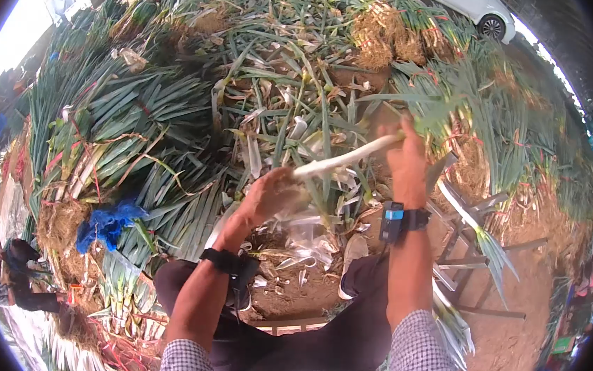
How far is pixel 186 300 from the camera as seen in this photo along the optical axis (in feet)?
0.91

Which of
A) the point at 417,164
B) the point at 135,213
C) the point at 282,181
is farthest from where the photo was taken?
the point at 135,213

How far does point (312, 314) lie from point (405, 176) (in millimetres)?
651

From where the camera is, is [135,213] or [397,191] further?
[135,213]

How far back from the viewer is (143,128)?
0.59 m

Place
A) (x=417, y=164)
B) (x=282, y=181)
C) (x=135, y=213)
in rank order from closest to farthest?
(x=417, y=164)
(x=282, y=181)
(x=135, y=213)

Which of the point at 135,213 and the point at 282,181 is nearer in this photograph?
the point at 282,181

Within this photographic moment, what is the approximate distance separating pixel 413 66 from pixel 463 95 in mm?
350

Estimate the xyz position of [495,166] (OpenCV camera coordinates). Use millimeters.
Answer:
(1004, -89, 736)

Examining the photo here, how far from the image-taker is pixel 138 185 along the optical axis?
615mm

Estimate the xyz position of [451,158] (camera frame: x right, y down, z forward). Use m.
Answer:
(0.556, -0.095, 0.625)

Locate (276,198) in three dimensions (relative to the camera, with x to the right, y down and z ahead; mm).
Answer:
(-36, 24, 394)

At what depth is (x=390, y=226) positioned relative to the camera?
0.32 metres

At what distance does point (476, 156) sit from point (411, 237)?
0.81 m

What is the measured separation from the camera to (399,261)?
1.091 ft

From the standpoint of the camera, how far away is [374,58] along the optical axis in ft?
3.74

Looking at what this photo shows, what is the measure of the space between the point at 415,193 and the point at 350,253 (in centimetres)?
51.7

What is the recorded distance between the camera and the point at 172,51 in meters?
0.97

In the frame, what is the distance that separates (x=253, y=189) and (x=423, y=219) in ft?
1.03

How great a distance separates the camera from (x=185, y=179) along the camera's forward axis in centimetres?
73.4

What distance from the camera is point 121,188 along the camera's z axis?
57.3 cm

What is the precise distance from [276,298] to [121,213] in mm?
635

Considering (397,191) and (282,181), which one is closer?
(397,191)
